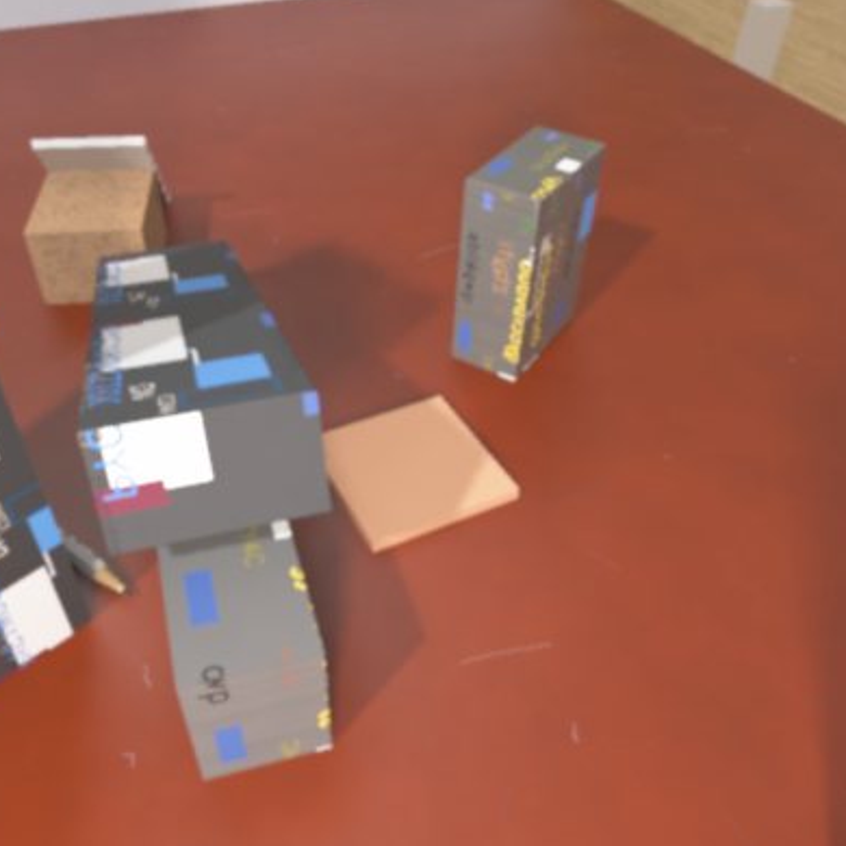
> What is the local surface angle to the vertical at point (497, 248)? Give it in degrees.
0
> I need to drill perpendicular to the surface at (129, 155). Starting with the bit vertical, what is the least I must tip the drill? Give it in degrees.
53
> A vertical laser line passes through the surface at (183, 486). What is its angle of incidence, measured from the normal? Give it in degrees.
71
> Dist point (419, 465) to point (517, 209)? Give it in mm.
125
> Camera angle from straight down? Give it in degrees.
49
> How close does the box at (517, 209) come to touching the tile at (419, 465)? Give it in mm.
38
